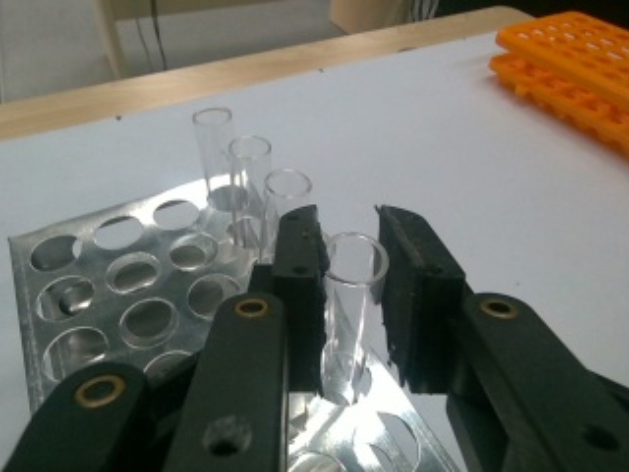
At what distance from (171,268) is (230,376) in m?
0.11

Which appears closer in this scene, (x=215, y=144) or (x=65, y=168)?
(x=215, y=144)

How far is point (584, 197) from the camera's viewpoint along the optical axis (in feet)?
1.05

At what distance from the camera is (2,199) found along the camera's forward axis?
0.28 m

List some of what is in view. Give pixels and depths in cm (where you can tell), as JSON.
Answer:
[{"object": "clear test tube", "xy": [350, 295]}, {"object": "metal rack", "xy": [124, 286], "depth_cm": 15.1}]

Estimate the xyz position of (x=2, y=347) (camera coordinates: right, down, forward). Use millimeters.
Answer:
(-156, 56, 208)

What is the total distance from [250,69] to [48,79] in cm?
168.3

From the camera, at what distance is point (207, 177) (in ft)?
0.57

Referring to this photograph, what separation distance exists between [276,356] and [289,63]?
0.47 m

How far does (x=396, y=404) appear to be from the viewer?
12.3cm

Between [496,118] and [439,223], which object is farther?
[496,118]

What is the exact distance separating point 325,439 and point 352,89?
0.35 m

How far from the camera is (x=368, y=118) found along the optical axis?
37.4 centimetres

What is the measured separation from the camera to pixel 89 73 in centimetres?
176.6

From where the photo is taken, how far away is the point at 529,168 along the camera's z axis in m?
0.34

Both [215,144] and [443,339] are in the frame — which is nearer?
[443,339]

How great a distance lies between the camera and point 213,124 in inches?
6.22

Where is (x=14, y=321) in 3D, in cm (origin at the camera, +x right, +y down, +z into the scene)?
(-15.7, 4.5, 21.8)
